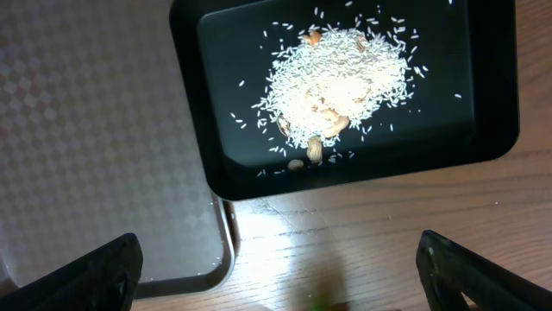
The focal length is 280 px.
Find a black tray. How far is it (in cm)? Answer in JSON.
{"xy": [453, 130], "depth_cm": 27.0}
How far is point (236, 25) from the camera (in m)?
0.265
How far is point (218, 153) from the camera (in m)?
0.285
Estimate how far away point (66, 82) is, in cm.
28.8
